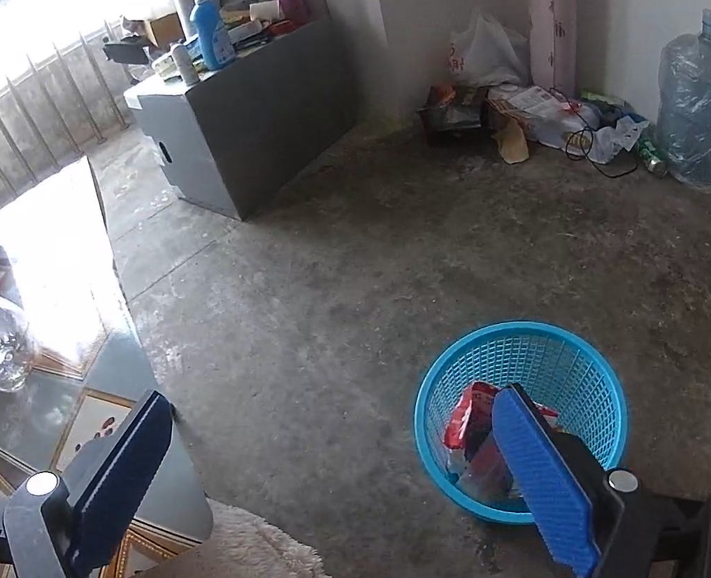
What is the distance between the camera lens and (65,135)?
185.6 cm

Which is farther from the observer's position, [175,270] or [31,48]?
[31,48]

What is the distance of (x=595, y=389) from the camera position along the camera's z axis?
18.59 inches

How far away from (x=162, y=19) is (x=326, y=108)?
74.8 centimetres

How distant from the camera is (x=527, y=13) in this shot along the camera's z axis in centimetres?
121.5

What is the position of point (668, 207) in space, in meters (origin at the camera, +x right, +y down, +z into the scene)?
(0.811, -0.202, 0.883)

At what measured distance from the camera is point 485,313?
0.807 meters

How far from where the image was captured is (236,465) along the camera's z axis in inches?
27.28

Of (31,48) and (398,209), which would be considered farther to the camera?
(31,48)

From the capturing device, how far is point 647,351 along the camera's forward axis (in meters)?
0.666

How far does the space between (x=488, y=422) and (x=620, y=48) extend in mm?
1294

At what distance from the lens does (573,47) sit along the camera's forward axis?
1096mm

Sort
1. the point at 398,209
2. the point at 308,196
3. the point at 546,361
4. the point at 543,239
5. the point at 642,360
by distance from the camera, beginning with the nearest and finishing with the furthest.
the point at 546,361
the point at 642,360
the point at 543,239
the point at 398,209
the point at 308,196

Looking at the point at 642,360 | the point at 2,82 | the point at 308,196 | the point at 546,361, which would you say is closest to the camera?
the point at 546,361

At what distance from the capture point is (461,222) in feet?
3.224

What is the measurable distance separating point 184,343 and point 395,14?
3.551 feet

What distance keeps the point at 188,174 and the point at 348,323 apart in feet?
2.219

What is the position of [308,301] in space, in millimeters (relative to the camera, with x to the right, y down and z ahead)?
(-100, 26, 918)

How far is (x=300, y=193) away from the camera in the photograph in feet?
3.908

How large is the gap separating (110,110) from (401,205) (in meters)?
1.876

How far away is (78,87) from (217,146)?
5.065 feet

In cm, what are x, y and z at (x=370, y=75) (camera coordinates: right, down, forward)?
(5.7, -68.8, 127.7)

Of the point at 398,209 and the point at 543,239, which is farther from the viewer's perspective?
the point at 398,209
